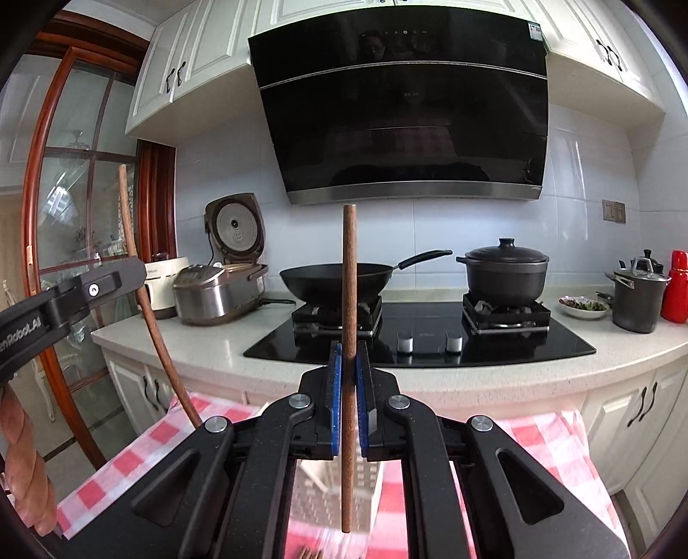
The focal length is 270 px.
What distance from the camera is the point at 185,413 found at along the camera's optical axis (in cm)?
45.7

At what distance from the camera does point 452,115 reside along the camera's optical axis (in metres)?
0.616

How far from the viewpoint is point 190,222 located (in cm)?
114.6

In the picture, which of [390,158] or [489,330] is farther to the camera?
[390,158]

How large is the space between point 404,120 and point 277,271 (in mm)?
751

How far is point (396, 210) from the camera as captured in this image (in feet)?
3.036

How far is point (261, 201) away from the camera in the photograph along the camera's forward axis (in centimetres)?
103.5

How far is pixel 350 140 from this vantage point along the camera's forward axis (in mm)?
732

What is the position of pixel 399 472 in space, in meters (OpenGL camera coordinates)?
(0.081, -0.282, -0.321)

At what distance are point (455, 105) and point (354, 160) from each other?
0.365m

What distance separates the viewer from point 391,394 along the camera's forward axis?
0.291 feet

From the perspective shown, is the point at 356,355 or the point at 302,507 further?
the point at 302,507

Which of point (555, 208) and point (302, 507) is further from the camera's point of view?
point (555, 208)

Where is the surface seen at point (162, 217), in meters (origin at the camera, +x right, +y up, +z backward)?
(-0.954, 0.352, -1.114)

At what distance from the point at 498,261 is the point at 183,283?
2.892 feet

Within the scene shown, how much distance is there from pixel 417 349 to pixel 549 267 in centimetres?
74.5

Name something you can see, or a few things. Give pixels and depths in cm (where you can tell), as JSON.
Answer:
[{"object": "lidded pot", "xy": [505, 269], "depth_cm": 52.8}, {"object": "red-checked table", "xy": [142, 447]}, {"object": "black wok", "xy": [335, 277]}]

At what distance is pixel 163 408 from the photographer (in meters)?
0.614
